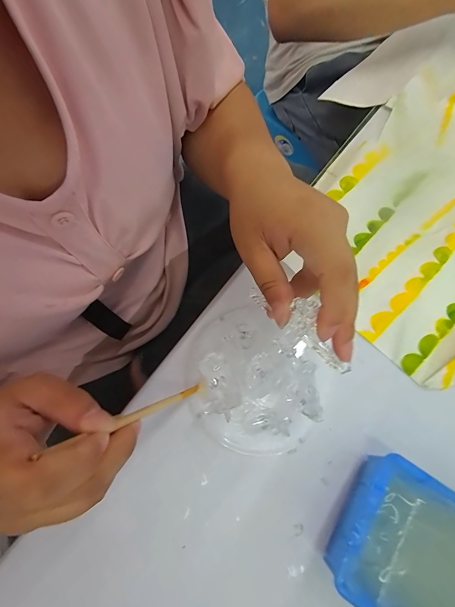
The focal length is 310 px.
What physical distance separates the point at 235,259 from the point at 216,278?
43 mm

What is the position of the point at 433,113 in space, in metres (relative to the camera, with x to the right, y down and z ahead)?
(0.271, -0.249, 0.410)

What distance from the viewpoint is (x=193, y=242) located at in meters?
0.480

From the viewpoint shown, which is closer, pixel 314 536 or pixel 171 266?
pixel 314 536

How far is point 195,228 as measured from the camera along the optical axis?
0.474 meters

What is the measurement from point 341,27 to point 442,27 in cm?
17.2

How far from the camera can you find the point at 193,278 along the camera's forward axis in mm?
492

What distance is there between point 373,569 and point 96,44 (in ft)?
1.218

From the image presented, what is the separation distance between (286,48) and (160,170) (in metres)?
0.546

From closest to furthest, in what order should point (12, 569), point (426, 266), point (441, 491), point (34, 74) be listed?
point (34, 74), point (441, 491), point (12, 569), point (426, 266)

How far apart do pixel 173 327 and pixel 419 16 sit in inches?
21.26

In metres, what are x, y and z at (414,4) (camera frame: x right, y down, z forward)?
(0.243, -0.387, 0.405)

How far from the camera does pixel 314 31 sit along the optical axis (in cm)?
46.5

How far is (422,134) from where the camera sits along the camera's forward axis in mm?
404

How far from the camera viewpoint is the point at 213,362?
0.929 ft

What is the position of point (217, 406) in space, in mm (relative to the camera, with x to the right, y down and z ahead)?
(-9, 91, 276)

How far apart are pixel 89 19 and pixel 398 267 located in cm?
32.3

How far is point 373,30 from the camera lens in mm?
439

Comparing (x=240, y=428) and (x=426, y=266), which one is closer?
(x=240, y=428)

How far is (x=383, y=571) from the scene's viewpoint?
0.200m

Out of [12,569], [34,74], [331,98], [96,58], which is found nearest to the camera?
[34,74]

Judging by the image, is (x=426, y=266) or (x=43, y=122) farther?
(x=426, y=266)

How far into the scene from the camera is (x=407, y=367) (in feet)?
0.972
